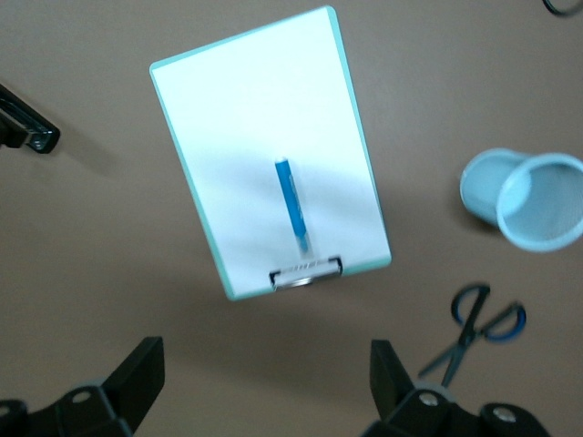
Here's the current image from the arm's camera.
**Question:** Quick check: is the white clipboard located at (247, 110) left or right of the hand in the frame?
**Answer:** Left.

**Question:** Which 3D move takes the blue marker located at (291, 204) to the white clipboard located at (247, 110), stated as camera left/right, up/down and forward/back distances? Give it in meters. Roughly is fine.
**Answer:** 0.05 metres to the left; 0.11 metres up; 0.01 metres back.

